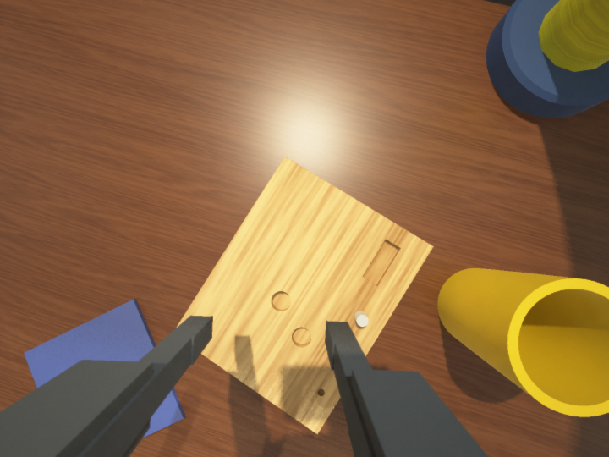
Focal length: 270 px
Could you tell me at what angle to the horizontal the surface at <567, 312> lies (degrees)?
88 degrees.
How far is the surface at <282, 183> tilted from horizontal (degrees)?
0 degrees.
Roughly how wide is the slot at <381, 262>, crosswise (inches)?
0.5 inches.
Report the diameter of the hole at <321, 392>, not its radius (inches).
0.2 inches.
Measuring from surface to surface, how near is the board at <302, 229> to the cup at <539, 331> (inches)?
0.9 inches.
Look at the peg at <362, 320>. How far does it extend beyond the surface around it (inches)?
0.4 inches.
